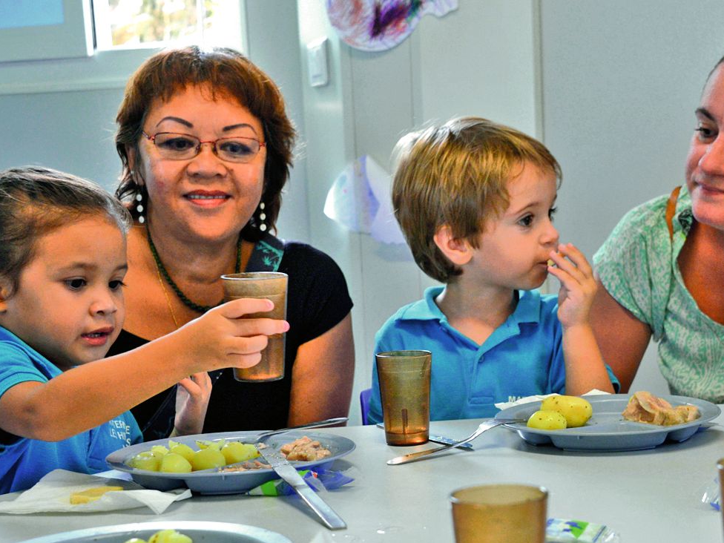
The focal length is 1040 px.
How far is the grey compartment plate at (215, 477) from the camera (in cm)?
136.3
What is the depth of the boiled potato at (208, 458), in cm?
141.1
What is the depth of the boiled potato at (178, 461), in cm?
138.8
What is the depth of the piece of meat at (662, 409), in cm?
155.6
